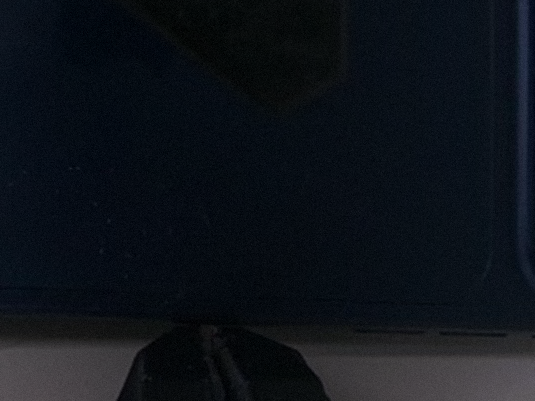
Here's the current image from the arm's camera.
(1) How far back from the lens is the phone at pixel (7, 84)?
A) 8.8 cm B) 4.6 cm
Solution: A
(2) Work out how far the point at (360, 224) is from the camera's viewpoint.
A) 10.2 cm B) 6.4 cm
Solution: A
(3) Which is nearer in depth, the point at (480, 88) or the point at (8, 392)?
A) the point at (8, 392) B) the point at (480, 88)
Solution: A
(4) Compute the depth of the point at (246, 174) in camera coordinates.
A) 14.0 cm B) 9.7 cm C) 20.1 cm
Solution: B
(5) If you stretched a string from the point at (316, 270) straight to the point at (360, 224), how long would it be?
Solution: 0.9 cm.
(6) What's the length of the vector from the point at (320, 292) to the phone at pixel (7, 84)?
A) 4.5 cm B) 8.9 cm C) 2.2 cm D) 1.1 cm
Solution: A
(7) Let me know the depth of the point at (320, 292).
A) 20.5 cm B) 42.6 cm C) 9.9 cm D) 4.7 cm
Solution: C
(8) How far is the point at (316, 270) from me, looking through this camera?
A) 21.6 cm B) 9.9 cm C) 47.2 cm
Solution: B
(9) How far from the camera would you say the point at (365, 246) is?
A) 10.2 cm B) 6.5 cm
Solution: A
